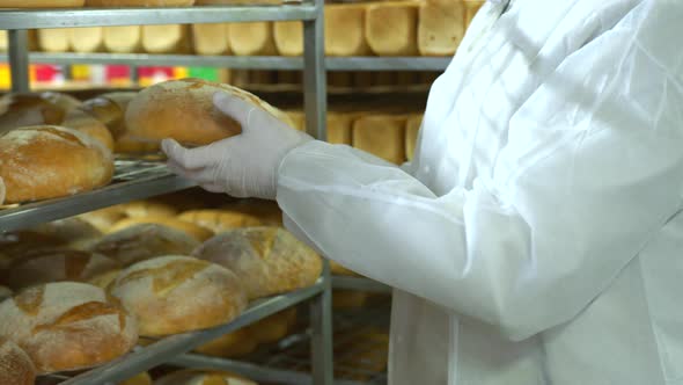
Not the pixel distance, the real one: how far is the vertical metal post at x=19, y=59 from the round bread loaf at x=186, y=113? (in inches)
26.8 in
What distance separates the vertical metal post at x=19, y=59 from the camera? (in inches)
95.4 in
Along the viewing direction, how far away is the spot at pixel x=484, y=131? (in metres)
1.634 m
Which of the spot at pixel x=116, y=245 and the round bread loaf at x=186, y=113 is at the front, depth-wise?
the round bread loaf at x=186, y=113
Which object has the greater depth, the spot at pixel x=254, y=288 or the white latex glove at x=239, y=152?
the spot at pixel x=254, y=288
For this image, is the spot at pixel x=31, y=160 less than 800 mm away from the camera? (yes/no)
no
